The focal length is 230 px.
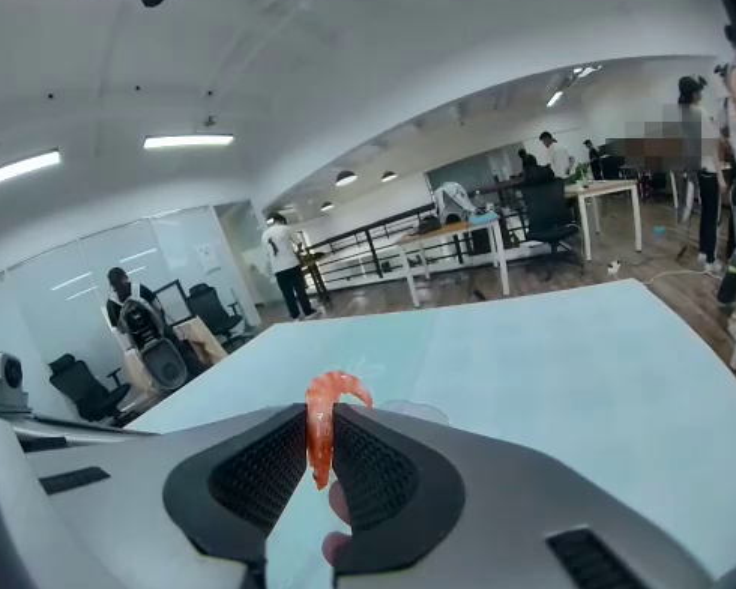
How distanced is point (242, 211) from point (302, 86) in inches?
94.84

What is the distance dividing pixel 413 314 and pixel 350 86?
3446 millimetres

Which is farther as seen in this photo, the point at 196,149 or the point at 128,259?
the point at 196,149

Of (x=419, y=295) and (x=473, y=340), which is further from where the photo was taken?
(x=419, y=295)

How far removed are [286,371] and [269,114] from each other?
431.5cm

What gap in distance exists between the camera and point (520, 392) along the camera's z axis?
284mm

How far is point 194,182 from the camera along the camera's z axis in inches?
109.24

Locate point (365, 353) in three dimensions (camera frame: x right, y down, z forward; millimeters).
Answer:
(-3, 134, 507)

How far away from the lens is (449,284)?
8.546 feet

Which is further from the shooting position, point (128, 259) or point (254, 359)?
point (128, 259)

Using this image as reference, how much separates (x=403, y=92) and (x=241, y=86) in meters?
2.208

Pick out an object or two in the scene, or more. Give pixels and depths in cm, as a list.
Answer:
- curled orange shrimp (322,436): 9.7 cm

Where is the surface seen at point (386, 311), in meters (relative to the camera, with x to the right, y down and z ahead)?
(0.206, 0.187, 2.486)

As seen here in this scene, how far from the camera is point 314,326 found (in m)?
0.752

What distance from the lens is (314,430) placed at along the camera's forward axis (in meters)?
0.097

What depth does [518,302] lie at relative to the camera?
494 mm

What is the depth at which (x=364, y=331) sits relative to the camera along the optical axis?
613 mm

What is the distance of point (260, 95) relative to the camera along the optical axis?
2496mm
